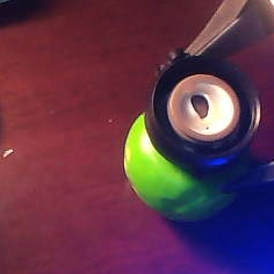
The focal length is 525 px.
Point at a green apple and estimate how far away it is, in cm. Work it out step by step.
Position in the image: (167, 178)
Edges: (126, 142), (207, 215)
Size in pixels = √((207 − 126)² + (215 − 142)²) = 109 px
True size ≈ 6.8 cm
Depth = focal length × true size ÷ size in pixels = 525 × 6.8 ÷ 109 = 32.8 cm
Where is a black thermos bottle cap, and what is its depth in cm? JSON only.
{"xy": [206, 109], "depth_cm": 29.8}
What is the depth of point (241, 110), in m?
0.29
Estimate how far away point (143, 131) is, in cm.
32.9
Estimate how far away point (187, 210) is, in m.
0.32
